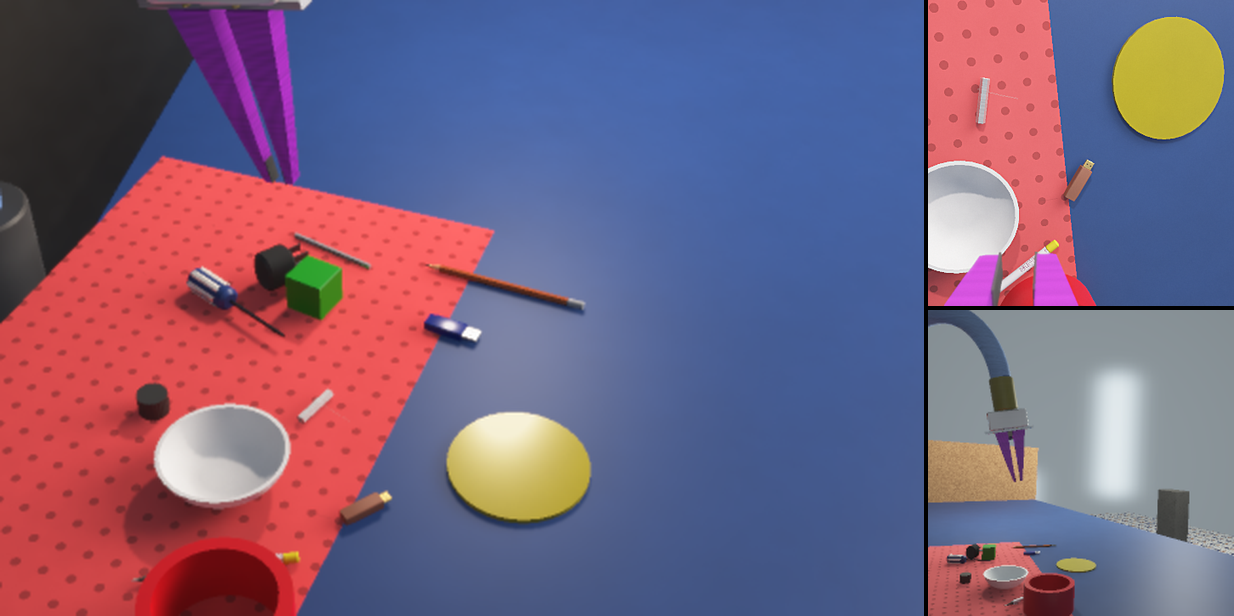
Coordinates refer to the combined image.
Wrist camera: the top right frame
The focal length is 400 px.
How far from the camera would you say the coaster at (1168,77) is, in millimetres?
That's 352 mm.
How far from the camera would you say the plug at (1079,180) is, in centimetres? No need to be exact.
Approximately 35 cm.
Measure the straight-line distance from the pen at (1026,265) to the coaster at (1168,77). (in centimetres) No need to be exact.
Close to 21 cm.
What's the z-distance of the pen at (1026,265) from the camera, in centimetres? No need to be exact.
35 cm or so.
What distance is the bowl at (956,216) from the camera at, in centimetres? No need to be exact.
Roughly 33 cm from the viewpoint.
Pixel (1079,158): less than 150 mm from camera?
nope
